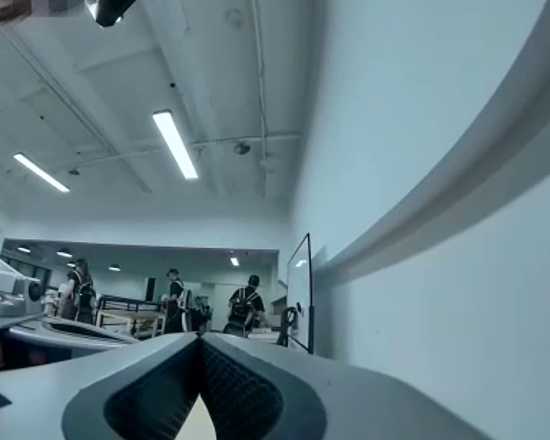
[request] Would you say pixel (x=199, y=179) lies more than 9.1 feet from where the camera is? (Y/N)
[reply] Y
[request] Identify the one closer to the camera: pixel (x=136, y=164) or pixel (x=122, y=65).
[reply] The closer one is pixel (x=122, y=65).
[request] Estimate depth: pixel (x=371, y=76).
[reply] 3 feet from the camera.
